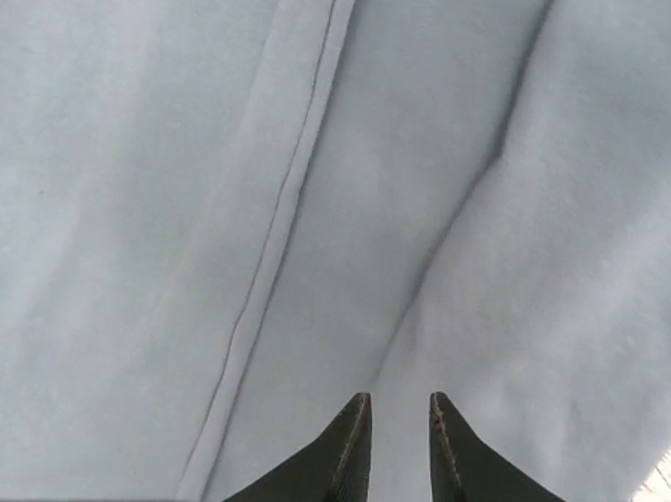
In the left-right direction, the cloth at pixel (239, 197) is displaced from the claw by 2.0 inches to the left.
The forward distance from the fingertips along the approach axis to the cloth is 2.8 inches.
